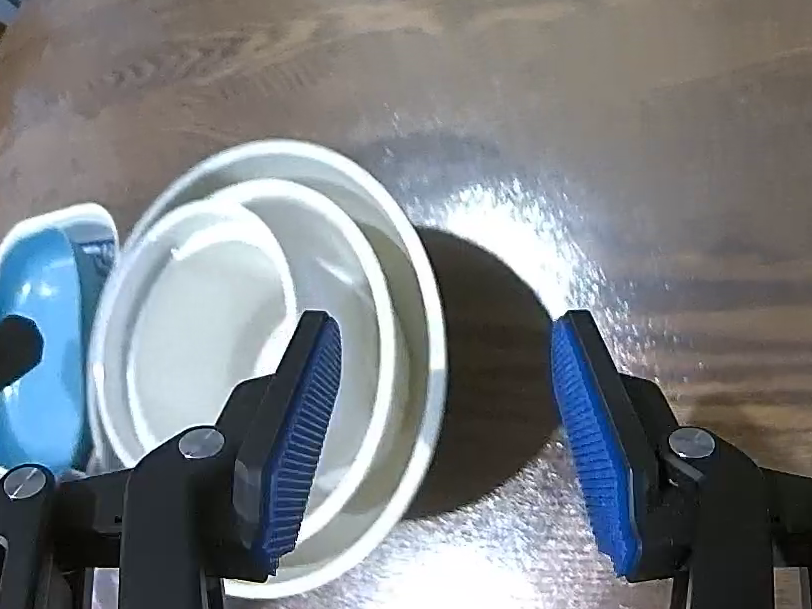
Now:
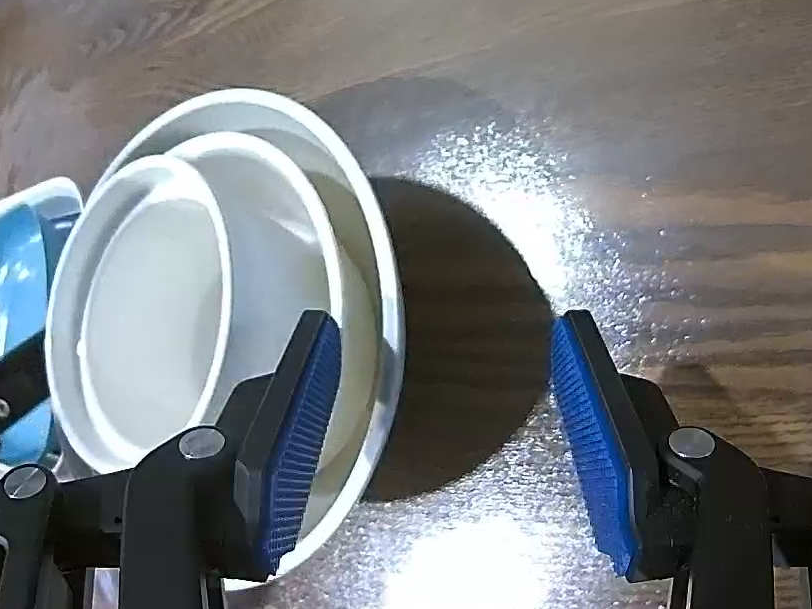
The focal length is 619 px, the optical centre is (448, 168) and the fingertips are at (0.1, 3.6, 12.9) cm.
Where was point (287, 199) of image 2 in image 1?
[334, 244]
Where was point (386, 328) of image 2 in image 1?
[432, 371]
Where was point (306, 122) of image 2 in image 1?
[352, 174]
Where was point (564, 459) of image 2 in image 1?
[574, 483]
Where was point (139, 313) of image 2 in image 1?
[191, 343]
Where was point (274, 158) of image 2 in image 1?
[323, 206]
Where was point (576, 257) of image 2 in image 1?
[590, 306]
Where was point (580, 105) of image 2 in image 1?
[596, 169]
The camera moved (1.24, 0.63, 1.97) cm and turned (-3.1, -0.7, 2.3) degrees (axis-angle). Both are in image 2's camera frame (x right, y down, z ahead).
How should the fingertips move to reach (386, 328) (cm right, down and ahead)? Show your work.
In image 1: (432, 371)
Lens distortion: small
Corrected for the turn = (432, 371) rotated by (3.1, 0.7, -2.3) degrees = (447, 335)
Shift in x = 447 − 386 = 61 px
Pixels from centre = 447 − 448 = -1 px
Depth = (focal length × move right − pixels from centre × move ahead) ÷ shift = (619 × 1.24 − (-1) × 1.97) ÷ 61 = (767.56 − (-1.97)) ÷ 61 = 769.53 ÷ 61 = 12.6 cm
Right of the camera = (x − centre x) × depth ÷ focal length = (386 − 448) × 12.6 ÷ 619 = -1.3 cm
Down from the camera = (y − centre y) × depth ÷ focal length = (328 − 168) × 12.6 ÷ 619 = 3.3 cm
Offset = (right, down, depth) − fingertips = (-1.3, 3.3, 12.6) − (0.1, 3.6, 12.9) = (-1.4, -0.3, -0.3) cm
If I closed now, would that point be between the fingertips? yes
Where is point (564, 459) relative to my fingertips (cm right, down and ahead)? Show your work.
In image 1: (574, 483)
Lens distortion: too large to triangulate
Depth ≈ 15.1 cm
Right of the camera ≈ 3.1 cm
Down from the camera ≈ 7.8 cm
Offset = (right, down, depth) − fingertips = (3.1, 7.8, 15.1) − (0.1, 3.6, 12.9) = (3.0, 4.2, 2.2) cm
If I closed now, would that point be between the fingertips? no
